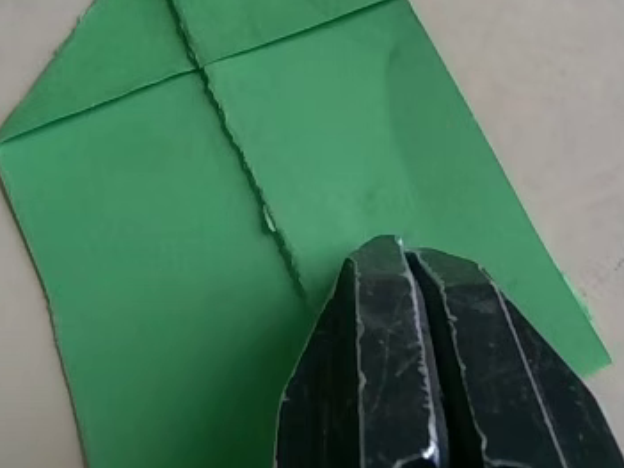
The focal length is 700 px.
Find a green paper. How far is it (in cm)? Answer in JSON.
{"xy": [248, 114], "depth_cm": 11.9}
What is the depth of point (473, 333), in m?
0.071
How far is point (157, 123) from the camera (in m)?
0.119
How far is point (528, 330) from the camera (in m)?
0.074
